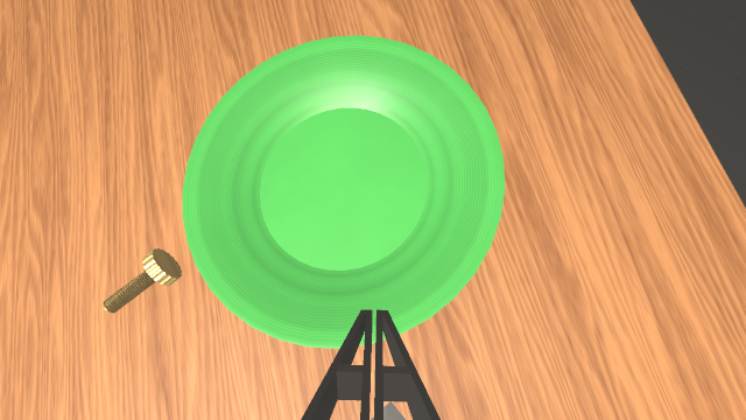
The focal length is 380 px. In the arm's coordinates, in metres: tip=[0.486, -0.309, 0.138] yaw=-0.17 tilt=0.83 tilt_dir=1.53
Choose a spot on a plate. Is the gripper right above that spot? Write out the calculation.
Plate: pixel (343, 189)
Going straight down, the gripper lands at: (393, 314)
Offset right in the image ≈ -0.028 m
Offset up in the image ≈ 0.060 m
Image right, in the arm's axes = (cos(yaw), sin(yaw)) = (cos(-0.17), sin(-0.17)) = (0.986, -0.169)
Image up, in the arm's axes = (-sin(yaw), cos(yaw)) = (0.169, 0.986)
Move = offset right × image right + offset up × image up = -0.028 × (0.986, -0.169) + 0.060 × (0.169, 0.986) = (-0.017, 0.064) m
Goal = tip + move = (0.486, -0.309) + (-0.017, 0.064) = (0.469, -0.245) m
Distance to move = √((-0.017)² + 0.064²) = 0.066 m
Lined up (within 0.02 m)? 0.066 ≥ 0.02, so no
